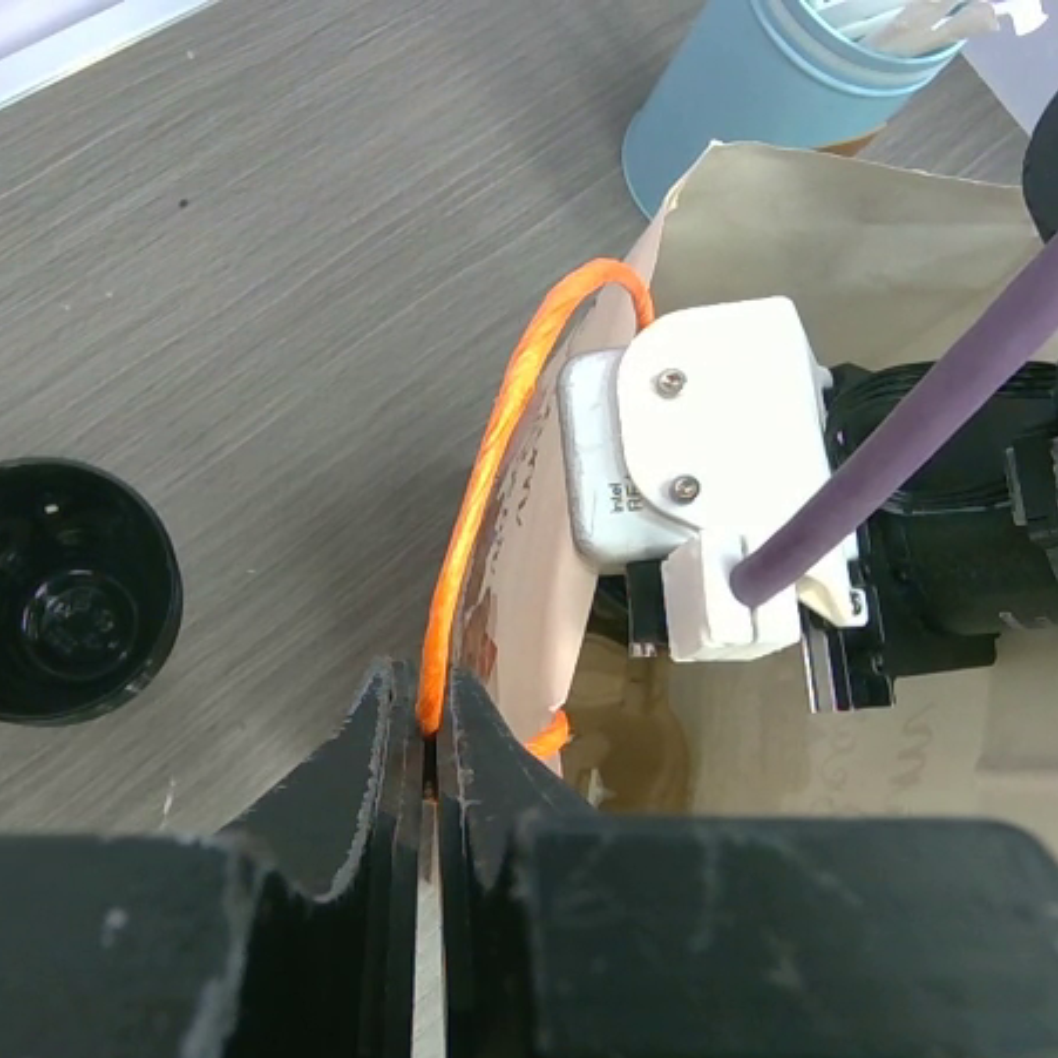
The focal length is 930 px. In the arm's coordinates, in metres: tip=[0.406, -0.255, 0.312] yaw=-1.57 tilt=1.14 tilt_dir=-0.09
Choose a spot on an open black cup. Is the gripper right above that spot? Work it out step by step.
Open black cup: at (38, 587)
Spot straight below the gripper: (312, 763)
Error right in the image ≈ -0.117 m
Error up in the image ≈ 0.068 m
Image right, in the arm's axes = (cos(yaw), sin(yaw)) = (cos(-1.57), sin(-1.57)) = (0.001, -1.000)
Image up, in the arm's axes = (-sin(yaw), cos(yaw)) = (1.000, 0.001)
Move = error right × image right + error up × image up = -0.117 × (0.001, -1.000) + 0.068 × (1.000, 0.001) = (0.068, 0.117) m
New position = tip + move = (0.406, -0.255) + (0.068, 0.117) = (0.474, -0.138) m
Length of the move = √(0.068² + 0.117²) = 0.135 m
Lined up (within 0.02 m)? 0.135 ≥ 0.02, so no
